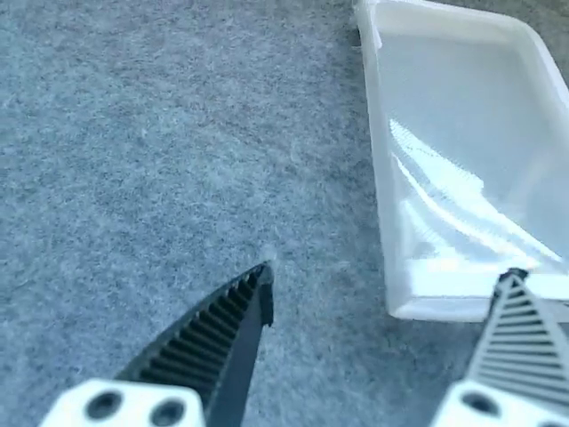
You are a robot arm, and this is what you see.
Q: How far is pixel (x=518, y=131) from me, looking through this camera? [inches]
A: About 10.1 in.
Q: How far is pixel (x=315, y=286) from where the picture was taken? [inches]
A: About 8.0 in from the camera.
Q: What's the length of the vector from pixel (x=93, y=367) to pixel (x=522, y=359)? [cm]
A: 16.1 cm or so.
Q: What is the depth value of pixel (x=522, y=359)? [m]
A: 0.083 m.
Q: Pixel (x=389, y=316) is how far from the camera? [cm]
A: Around 19.9 cm.
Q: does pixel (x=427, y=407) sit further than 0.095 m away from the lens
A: Yes.
